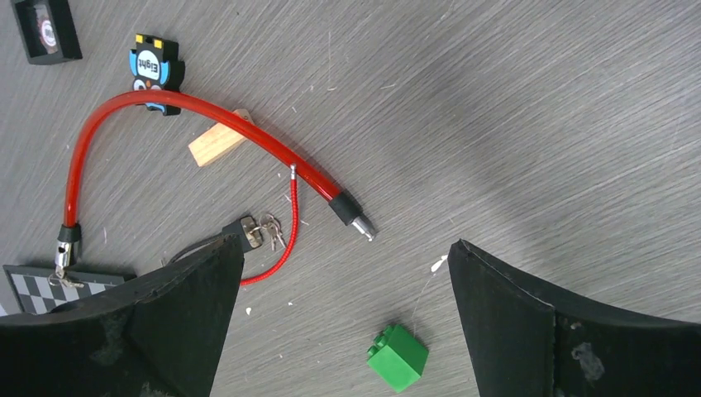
In this image, is the green brick @ column 398, row 355 narrower than 10 cm? (Y/N) -> Y
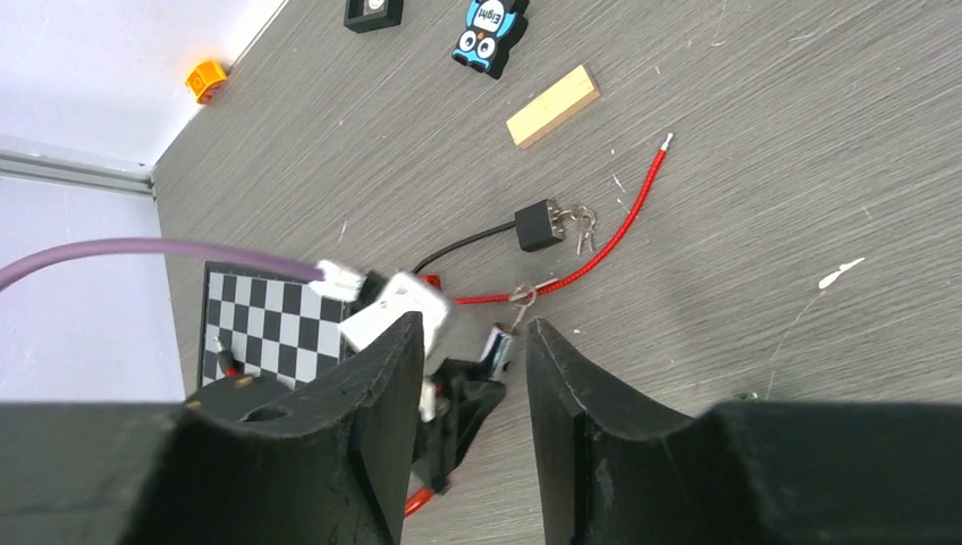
In this image, is the small black box @ column 539, row 229 narrower than 2 cm? (Y/N) -> N
